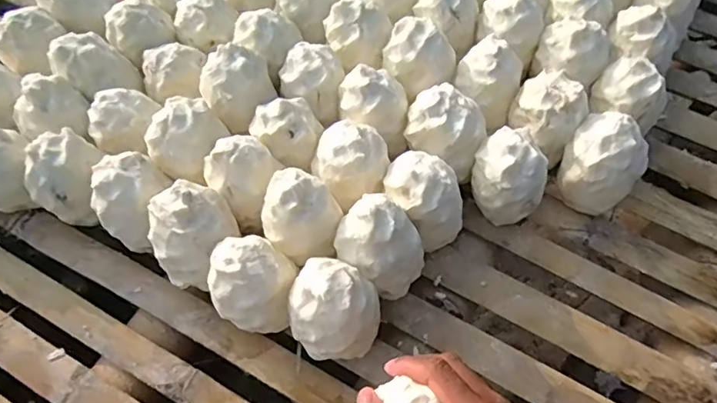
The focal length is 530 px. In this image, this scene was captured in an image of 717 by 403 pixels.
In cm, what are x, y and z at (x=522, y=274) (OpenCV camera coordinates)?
(20.7, 9.2, 66.9)

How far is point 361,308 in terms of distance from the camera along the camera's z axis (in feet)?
1.60

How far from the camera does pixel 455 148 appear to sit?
577mm

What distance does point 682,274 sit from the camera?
1.984 ft

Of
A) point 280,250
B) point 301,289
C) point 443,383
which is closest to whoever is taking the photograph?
point 443,383

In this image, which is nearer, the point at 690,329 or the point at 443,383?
the point at 443,383

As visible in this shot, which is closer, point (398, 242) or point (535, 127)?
point (398, 242)

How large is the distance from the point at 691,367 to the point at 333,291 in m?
0.41

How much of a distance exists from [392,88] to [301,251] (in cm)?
21.0

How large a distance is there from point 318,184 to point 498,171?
0.19 m

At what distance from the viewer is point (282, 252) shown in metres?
0.54

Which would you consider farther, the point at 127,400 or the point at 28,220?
the point at 28,220

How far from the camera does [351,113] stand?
605 mm

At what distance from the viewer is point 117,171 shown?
0.54m

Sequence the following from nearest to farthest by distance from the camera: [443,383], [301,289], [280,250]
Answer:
[443,383]
[301,289]
[280,250]

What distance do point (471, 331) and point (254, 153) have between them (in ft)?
0.97

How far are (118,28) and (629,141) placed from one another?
0.60 meters

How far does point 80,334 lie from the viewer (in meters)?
0.57

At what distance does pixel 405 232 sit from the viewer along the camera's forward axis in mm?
524

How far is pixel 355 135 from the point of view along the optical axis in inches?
21.77

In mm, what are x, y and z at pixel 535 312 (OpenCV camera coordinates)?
(194, 122, 580)

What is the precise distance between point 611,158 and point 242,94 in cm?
40.5

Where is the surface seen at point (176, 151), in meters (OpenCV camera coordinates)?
(-0.194, -0.054, 0.571)
